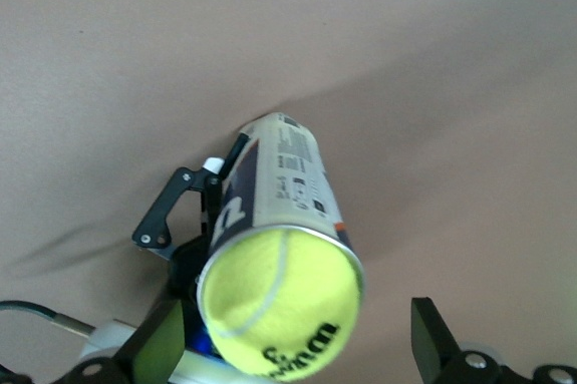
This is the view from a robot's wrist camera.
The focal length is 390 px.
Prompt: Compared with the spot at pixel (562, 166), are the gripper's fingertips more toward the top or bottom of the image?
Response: bottom

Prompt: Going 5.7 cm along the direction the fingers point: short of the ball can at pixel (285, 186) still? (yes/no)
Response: no

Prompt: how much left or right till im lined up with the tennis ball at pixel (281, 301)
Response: left: 0.6 cm

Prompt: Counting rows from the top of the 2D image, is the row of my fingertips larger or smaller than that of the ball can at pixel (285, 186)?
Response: larger

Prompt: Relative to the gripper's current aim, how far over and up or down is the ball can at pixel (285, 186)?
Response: left: 0.8 cm; up: 4.5 cm

